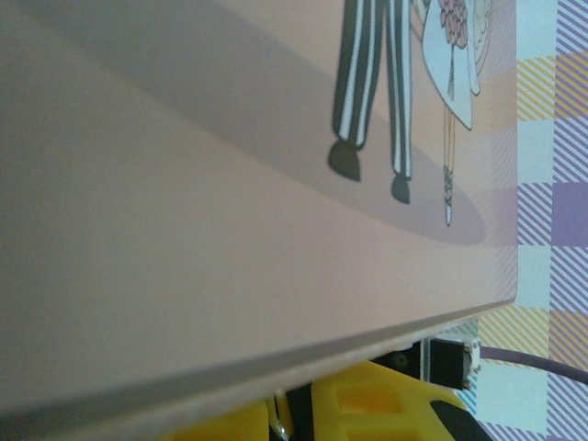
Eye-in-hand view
the surface at (559,252) observed depth ... 0.497 meters
measured depth of the surface at (542,270) ... 0.505 meters
the surface at (537,37) depth ... 0.507 meters
the surface at (537,370) vs the surface at (451,338) closest ... the surface at (451,338)
the surface at (570,138) observed depth ... 0.493 meters
point-to-point distance the surface at (559,252)–the surface at (542,270) ... 0.034 meters
the surface at (571,53) depth ... 0.492 meters
